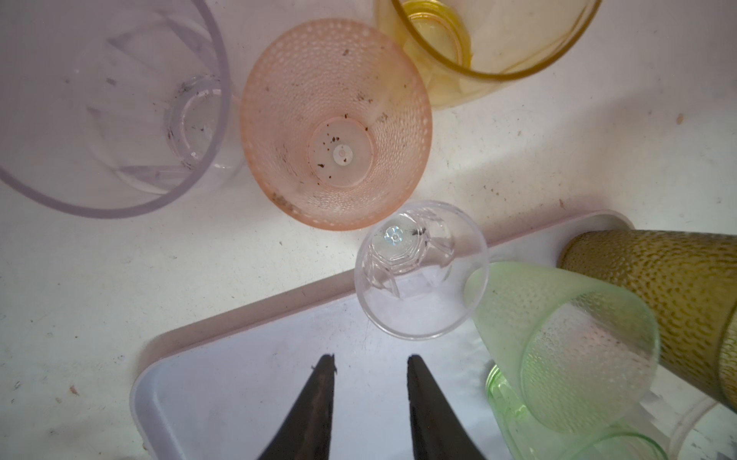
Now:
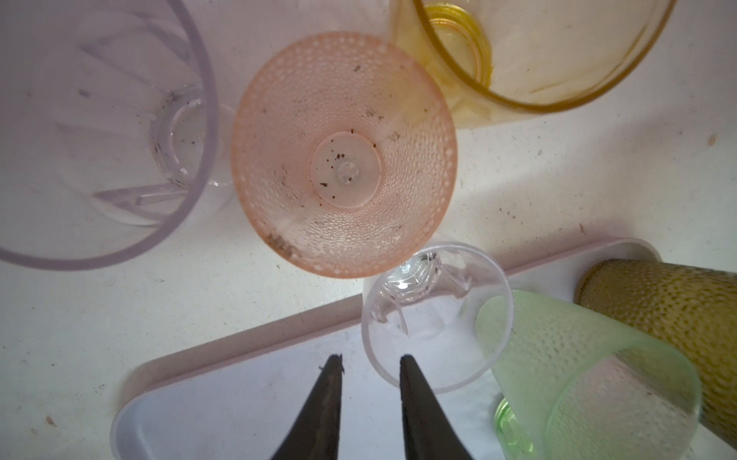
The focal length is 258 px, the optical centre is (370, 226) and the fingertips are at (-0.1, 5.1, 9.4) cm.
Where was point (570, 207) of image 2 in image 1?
[550, 183]
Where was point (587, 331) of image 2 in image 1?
[557, 282]
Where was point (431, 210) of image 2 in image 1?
[412, 172]
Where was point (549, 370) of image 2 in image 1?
[523, 318]
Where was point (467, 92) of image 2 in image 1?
[436, 65]
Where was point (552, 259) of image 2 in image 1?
[533, 231]
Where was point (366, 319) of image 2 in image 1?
[361, 281]
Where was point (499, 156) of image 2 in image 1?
[482, 137]
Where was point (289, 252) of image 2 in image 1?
[290, 208]
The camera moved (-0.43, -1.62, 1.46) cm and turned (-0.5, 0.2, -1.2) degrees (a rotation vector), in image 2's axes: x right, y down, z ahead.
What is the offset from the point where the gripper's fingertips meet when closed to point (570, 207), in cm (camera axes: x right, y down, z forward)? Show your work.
Match in image 1: (550, 183)
Lens distortion: small, but non-square pixels can throw off triangulation
Estimated depth ≈ 17.7 cm
Right of the camera = (x - centre x) × depth / focal length = (570 - 370) × 17.7 / 258 = 13.7 cm
Down from the camera = (y - centre y) × depth / focal length = (207 - 226) × 17.7 / 258 = -1.3 cm
Offset = (right, down, depth) - fingertips = (13.7, -1.3, 17.7) - (-0.1, 5.1, 9.4) = (13.8, -6.4, 8.3) cm
Would the fingertips close on that exact spot? no
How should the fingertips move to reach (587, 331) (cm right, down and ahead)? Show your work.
Match in image 1: (557, 282)
Lens distortion: small
Corrected for the turn = (557, 282) rotated by (0.5, -0.2, 1.2) degrees = (554, 283)
Parallax in y = 283 - 331 = -48 px
Pixels from centre = 283 - 226 = 57 px
Depth = (focal length × move down - pixels from centre × move ahead) / parallax = (258 × (-1.62) - 57 × 1.46) / (-48) = (-417.96 - 83.22) / (-48) = -501.18 / (-48) = 10.4 cm
Right of the camera ≈ 8.8 cm
Down from the camera ≈ 4.0 cm
Offset = (right, down, depth) - fingertips = (8.8, 4.0, 10.4) - (-0.1, 5.1, 9.4) = (8.9, -1.1, 1.0) cm
Would the fingertips close on that exact spot? no
